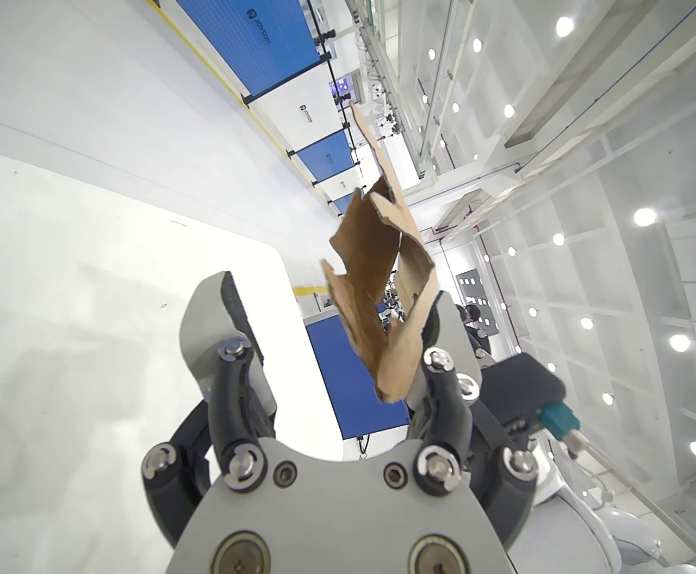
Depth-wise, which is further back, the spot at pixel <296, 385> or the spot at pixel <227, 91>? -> the spot at pixel <227, 91>
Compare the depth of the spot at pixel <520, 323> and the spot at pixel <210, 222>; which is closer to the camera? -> the spot at pixel <210, 222>
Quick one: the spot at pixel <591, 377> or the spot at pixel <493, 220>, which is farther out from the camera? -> the spot at pixel <493, 220>
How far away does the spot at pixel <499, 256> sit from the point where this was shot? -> 23.0 feet
